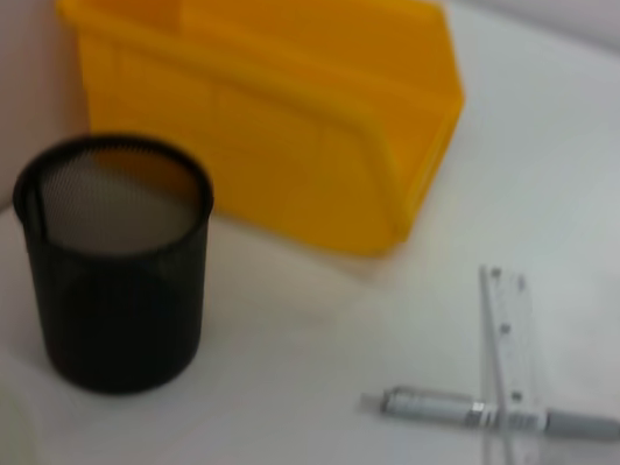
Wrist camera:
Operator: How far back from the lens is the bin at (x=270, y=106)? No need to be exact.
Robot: That's 38 centimeters.
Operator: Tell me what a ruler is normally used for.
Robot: It is used for measuring lengths and drawing straight lines.
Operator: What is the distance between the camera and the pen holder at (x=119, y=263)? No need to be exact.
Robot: Depth: 28 centimeters.
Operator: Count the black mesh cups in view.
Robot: There is one black mesh cup.
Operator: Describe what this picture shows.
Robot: A blurry view of a white surface with a yellow-orange plastic bin, a black mesh cup, a ruler and a grey pen on it.
